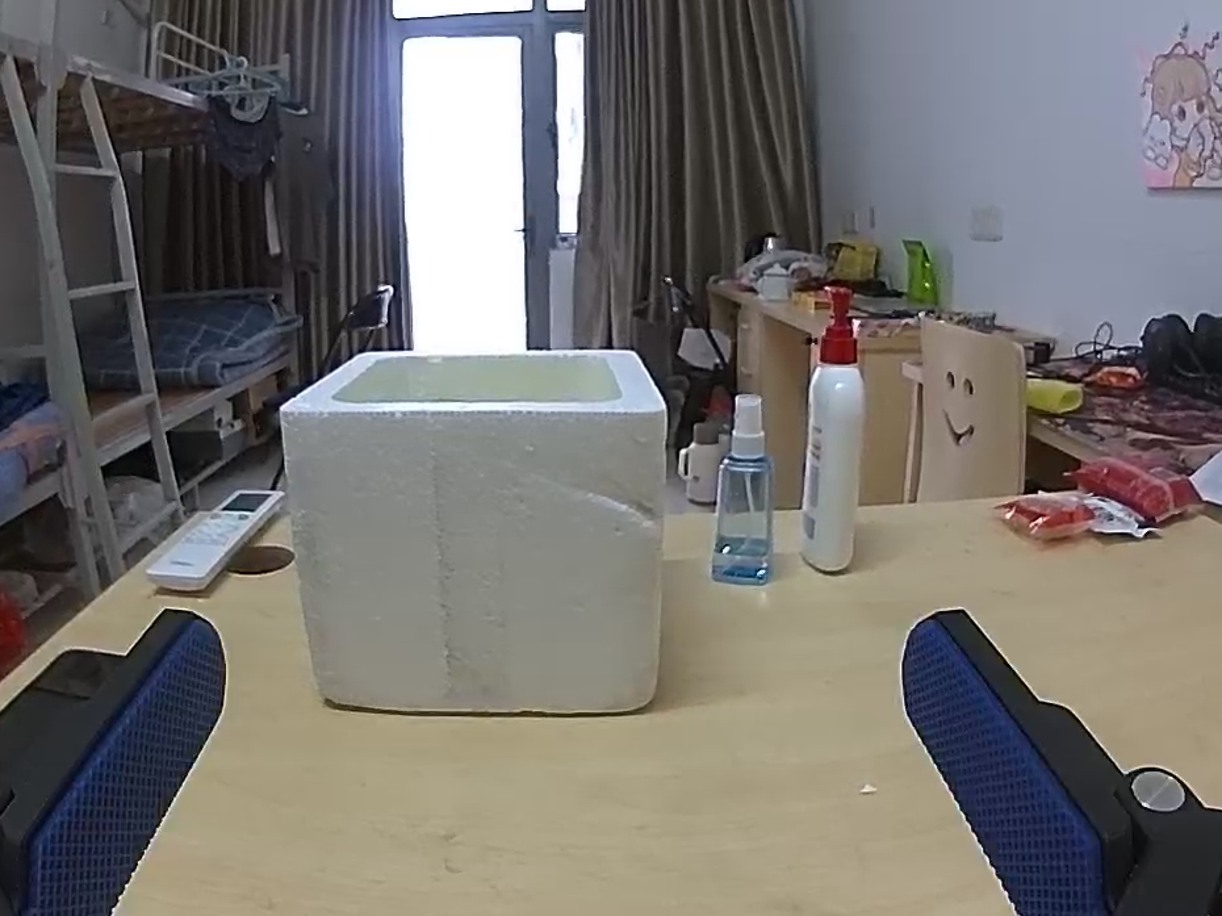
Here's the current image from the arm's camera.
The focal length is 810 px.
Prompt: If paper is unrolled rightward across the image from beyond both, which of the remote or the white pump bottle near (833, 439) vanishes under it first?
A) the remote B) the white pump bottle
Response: A

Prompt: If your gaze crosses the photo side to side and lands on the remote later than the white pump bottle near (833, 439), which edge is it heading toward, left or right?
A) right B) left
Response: B

